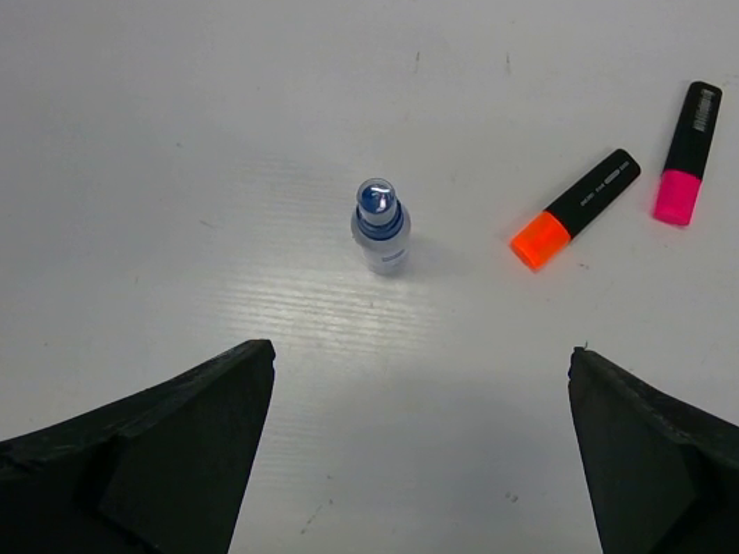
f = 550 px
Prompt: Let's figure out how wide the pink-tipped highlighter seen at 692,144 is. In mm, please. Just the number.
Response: 25

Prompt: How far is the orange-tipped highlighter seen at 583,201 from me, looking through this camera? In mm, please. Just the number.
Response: 363

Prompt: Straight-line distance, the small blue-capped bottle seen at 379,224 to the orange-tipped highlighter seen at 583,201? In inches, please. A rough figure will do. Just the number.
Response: 7

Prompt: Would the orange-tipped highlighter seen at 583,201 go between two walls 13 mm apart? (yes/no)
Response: no

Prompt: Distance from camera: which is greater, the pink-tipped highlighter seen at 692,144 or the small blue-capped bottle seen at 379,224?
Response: pink-tipped highlighter

